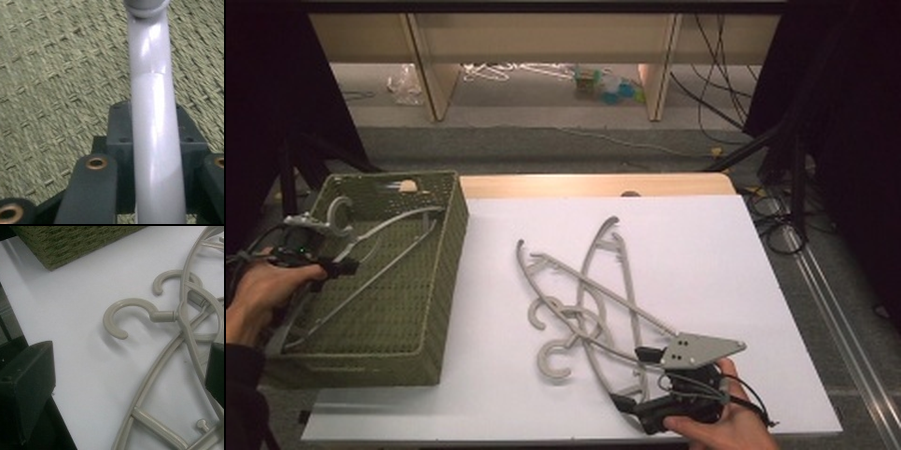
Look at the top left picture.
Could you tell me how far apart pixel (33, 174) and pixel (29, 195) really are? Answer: Roughly 1.4 centimetres in a straight line.
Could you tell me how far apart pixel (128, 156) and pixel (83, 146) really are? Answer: Roughly 11.0 centimetres in a straight line.
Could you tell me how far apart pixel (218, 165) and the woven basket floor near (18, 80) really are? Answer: Roughly 17.0 centimetres in a straight line.
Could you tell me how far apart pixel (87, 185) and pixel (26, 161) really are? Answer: Roughly 13.1 centimetres in a straight line.
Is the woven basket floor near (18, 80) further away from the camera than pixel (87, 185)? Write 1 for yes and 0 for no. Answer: 1
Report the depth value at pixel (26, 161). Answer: Depth: 18.5 centimetres.
